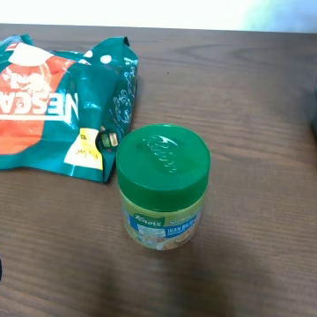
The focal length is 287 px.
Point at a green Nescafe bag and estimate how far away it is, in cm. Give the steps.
Position in the image: (42, 101)
Opposite edges: (25, 167), (38, 48)
Apparent span = √((38 − 25)² + (167 − 48)²) = 120 px
Real span ≈ 12.5 cm
Distance from the camera = focal length × real span ÷ apparent span = 287 × 12.5 ÷ 120 = 29.9 cm
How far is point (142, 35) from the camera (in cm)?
54.3
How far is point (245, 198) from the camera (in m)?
0.27
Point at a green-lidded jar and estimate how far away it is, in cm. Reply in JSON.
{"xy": [163, 187], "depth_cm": 18.1}
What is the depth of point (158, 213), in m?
0.19
